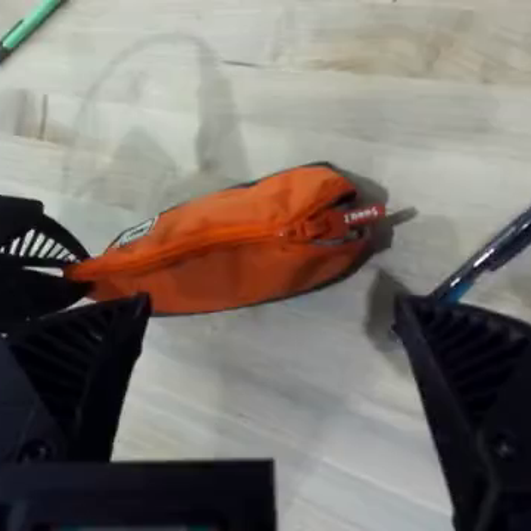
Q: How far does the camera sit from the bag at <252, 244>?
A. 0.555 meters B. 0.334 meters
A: B. 0.334 meters
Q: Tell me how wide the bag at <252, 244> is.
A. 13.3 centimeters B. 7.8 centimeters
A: B. 7.8 centimeters
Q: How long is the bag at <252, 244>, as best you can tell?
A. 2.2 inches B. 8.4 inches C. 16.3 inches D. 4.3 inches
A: B. 8.4 inches
